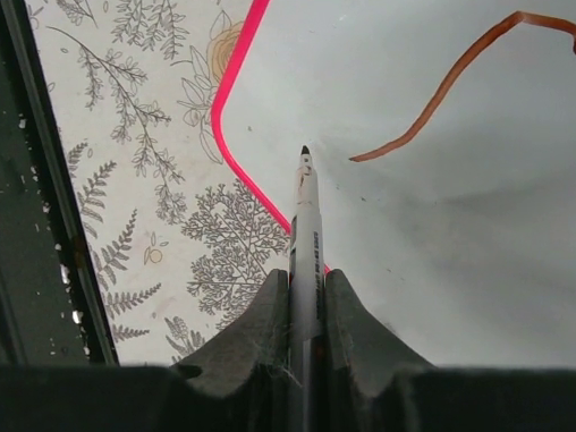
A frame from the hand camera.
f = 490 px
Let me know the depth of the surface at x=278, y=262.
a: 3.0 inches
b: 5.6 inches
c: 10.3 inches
c
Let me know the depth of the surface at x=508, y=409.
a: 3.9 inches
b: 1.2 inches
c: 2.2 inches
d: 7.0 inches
b
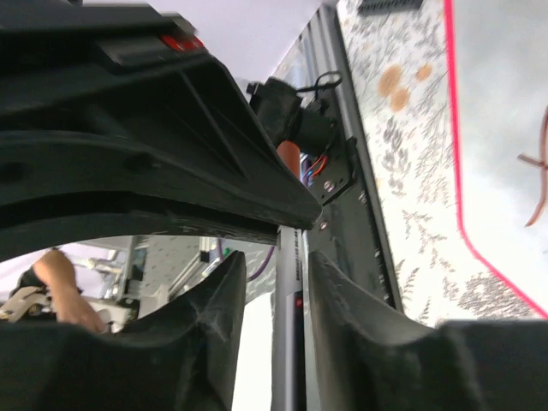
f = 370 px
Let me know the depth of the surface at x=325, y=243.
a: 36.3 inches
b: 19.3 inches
b
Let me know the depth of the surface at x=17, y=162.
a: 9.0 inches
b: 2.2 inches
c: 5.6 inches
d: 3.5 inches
d
